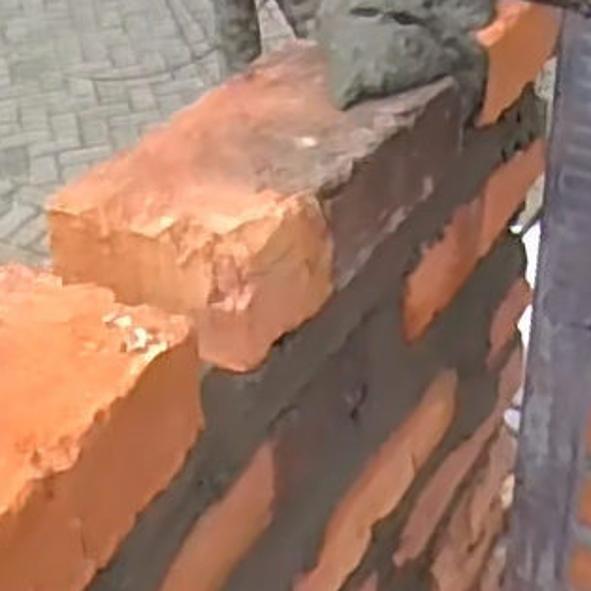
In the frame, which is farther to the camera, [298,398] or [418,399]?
[418,399]

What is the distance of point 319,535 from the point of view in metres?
0.430

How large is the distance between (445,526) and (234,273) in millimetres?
293

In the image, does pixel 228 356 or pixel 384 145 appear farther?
pixel 384 145

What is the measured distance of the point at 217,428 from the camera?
0.340 m

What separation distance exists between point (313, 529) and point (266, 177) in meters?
0.135

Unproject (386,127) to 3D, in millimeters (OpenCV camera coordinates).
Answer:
(31, -58, 393)

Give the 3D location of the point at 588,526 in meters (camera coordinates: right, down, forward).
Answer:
(0.184, 0.144, 0.751)

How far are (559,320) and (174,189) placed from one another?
313 mm

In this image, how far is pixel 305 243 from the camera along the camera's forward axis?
355 mm

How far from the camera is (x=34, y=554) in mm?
270

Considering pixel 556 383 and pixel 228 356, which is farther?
pixel 556 383

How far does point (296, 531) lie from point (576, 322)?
258 mm

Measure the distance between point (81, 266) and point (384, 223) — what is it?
0.353 feet

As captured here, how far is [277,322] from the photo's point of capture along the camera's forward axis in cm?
35.3

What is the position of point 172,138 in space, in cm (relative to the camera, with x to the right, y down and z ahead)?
(-4.2, -5.4, 39.1)

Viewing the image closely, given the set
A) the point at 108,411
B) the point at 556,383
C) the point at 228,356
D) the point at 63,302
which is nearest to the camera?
the point at 108,411

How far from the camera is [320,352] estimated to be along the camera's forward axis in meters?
0.386

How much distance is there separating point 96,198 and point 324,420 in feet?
0.381

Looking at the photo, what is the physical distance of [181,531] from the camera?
32.9 centimetres

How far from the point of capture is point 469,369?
543 millimetres

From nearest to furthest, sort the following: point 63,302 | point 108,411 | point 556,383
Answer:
1. point 108,411
2. point 63,302
3. point 556,383

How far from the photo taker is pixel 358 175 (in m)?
0.373
